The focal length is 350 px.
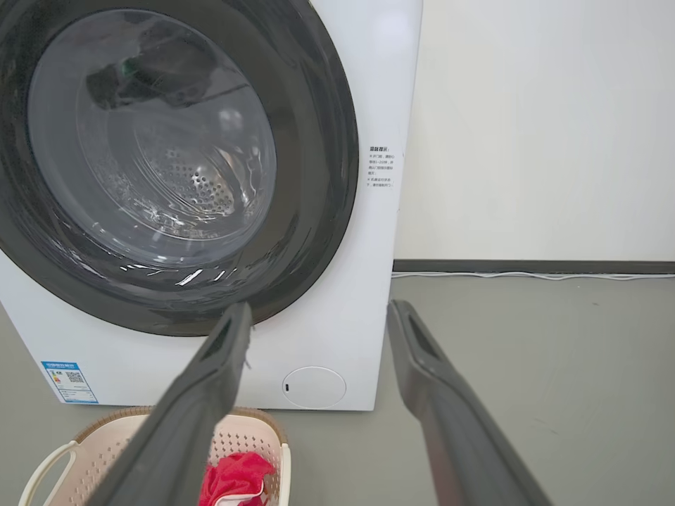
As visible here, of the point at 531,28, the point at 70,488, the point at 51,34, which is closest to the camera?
the point at 51,34

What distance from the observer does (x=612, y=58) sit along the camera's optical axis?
2.431 ft

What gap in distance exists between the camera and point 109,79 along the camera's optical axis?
353mm

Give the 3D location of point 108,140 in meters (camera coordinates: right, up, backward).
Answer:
(-0.278, 0.136, -0.392)

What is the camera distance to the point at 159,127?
391mm

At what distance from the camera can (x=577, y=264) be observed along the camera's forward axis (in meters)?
0.992

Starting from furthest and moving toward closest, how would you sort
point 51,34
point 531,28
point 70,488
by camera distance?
1. point 531,28
2. point 70,488
3. point 51,34

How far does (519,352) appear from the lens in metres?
0.714

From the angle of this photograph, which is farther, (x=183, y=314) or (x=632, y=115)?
(x=632, y=115)

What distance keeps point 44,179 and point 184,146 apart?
175 millimetres

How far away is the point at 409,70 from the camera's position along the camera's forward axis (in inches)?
13.93

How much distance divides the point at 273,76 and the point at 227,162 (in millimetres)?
126

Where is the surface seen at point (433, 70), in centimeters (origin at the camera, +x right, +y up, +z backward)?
(19.9, 38.0, -73.0)

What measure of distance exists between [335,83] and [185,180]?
225 mm

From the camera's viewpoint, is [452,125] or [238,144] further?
[452,125]

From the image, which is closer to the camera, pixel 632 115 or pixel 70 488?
pixel 70 488

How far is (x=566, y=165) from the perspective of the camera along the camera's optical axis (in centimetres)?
86.1

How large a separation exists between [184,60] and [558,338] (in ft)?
2.719

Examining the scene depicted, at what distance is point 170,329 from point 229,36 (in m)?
0.376

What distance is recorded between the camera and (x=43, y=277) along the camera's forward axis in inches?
16.59

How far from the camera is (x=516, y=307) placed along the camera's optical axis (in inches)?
32.87

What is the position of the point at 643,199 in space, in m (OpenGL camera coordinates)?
(0.786, 0.138, -0.916)

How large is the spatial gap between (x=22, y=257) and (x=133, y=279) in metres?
0.138
